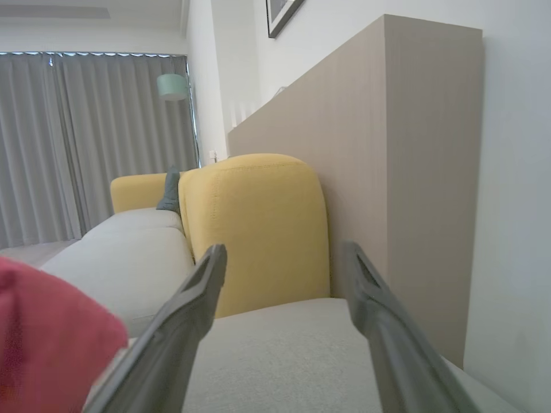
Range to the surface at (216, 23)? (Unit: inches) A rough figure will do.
73 inches.
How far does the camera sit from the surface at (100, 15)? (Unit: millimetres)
3102 millimetres.
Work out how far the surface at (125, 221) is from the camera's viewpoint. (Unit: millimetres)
1959 millimetres.
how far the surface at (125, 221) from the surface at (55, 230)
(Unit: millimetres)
1998 millimetres.
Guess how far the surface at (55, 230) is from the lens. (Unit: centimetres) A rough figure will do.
325 centimetres.
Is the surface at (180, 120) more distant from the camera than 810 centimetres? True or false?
False.
